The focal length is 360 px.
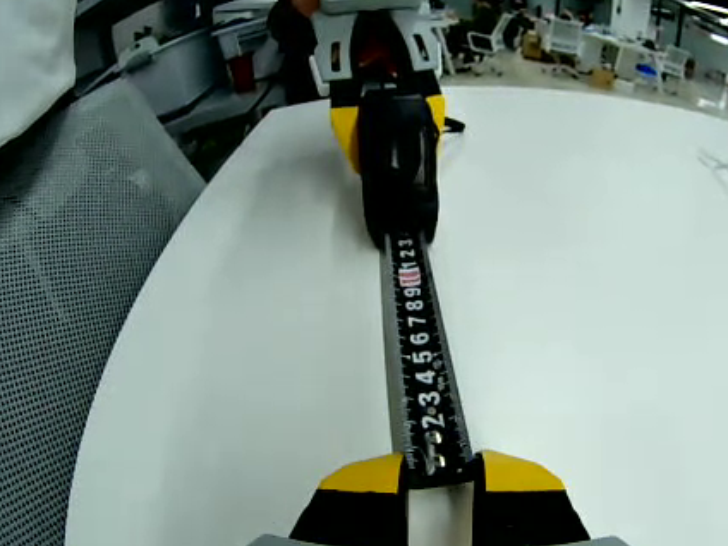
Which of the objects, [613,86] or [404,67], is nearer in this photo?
[404,67]

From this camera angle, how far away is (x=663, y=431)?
10.3cm

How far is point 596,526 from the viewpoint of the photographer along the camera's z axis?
87 millimetres

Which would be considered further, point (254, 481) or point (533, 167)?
point (533, 167)

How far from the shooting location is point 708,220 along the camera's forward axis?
192mm

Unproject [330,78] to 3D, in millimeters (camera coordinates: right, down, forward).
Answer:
(-29, -135, 230)

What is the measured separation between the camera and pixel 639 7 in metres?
2.918

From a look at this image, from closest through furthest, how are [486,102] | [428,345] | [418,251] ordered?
[428,345]
[418,251]
[486,102]

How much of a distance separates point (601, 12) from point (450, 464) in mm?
6013

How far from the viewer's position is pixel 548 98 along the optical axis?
16.10 inches

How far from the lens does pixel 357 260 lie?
0.212 metres

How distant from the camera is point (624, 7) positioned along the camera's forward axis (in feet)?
10.006

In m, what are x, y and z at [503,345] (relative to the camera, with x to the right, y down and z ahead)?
(0.062, 0.034, 0.154)

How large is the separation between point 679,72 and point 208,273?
4978mm

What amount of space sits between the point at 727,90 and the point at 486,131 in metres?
5.697

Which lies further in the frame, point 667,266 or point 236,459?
point 667,266

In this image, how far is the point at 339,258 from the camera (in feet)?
0.705

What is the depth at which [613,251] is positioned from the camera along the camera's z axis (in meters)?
0.184

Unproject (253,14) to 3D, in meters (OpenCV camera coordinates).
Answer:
(-0.472, -0.946, 1.072)

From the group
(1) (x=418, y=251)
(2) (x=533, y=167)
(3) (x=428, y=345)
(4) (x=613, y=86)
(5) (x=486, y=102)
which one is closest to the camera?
(3) (x=428, y=345)

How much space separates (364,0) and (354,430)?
9.89 inches

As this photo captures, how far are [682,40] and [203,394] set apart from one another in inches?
240.08

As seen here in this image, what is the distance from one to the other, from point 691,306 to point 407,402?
0.169m
